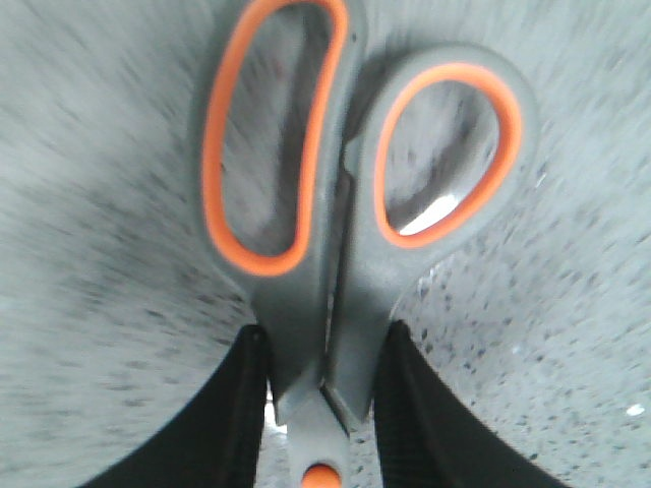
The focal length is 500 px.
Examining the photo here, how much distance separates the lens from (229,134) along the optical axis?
143 millimetres

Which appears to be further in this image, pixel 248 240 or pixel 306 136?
pixel 248 240

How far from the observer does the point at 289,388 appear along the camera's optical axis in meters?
0.11

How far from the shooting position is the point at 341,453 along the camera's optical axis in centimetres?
11.6

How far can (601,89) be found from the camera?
0.482 ft

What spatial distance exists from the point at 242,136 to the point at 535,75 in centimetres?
8.6

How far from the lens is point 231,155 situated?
0.14m

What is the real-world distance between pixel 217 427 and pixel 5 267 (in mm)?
106

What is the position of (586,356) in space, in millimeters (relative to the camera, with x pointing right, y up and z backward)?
(80, -41, -156)

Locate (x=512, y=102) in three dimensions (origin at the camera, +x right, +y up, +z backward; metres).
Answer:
(0.041, 0.027, -0.112)

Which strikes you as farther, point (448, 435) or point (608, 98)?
point (608, 98)

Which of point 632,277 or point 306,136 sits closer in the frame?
point 306,136

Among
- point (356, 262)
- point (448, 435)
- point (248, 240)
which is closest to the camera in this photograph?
point (448, 435)

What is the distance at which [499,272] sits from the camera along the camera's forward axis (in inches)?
5.97

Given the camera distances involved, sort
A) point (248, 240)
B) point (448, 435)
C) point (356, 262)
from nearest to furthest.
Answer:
point (448, 435) → point (356, 262) → point (248, 240)

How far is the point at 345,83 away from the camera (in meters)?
0.11

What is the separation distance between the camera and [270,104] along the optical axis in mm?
143

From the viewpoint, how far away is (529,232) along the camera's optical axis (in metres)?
0.15

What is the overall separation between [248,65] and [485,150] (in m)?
0.07

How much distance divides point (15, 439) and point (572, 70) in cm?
19.7

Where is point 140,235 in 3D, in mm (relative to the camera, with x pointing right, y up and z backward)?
(-54, -3, -146)

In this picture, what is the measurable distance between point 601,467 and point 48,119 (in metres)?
0.20

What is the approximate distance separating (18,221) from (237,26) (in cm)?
8.4
